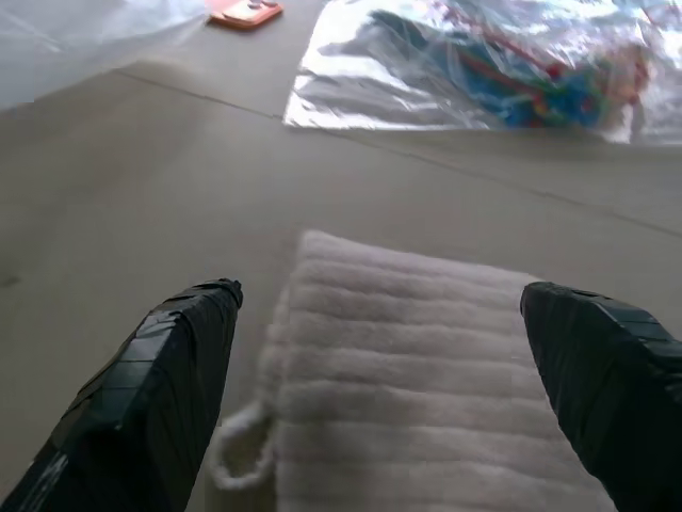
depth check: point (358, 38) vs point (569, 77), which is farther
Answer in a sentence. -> That would be point (358, 38).
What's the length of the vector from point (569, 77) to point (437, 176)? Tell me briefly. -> Roughly 145 mm.
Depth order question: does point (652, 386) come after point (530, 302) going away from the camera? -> no
